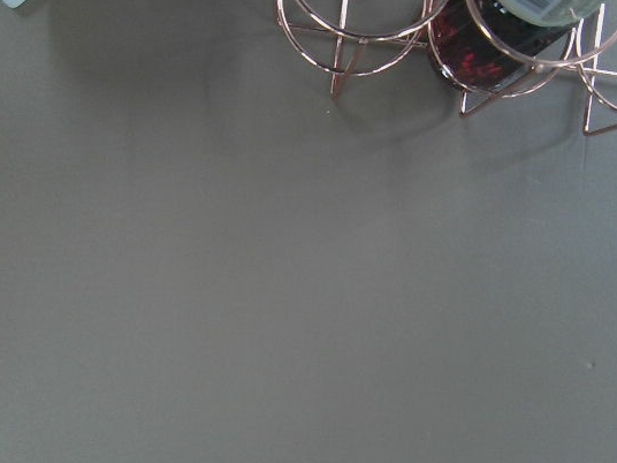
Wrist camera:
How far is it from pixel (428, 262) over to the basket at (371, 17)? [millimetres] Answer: 173 millimeters
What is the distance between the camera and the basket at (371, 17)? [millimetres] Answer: 374 millimeters
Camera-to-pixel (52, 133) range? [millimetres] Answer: 361 millimeters
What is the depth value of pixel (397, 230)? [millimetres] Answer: 376 millimeters
